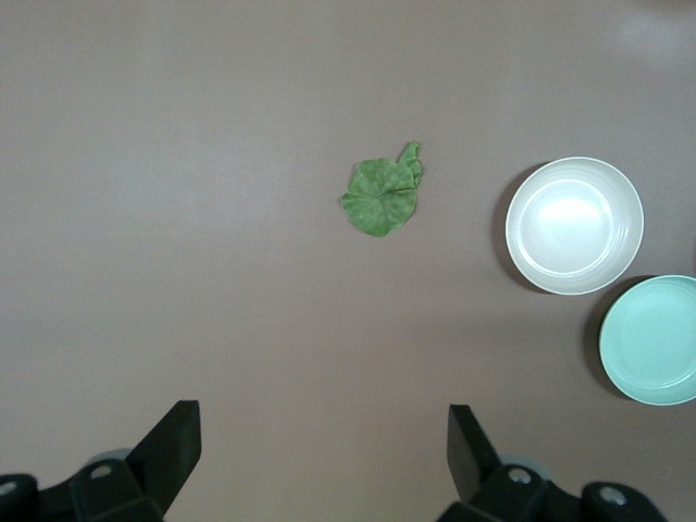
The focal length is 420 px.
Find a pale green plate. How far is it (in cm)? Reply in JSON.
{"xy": [648, 326], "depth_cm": 63.3}
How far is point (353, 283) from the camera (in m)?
0.64
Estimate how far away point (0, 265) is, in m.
0.64
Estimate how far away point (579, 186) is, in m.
0.61
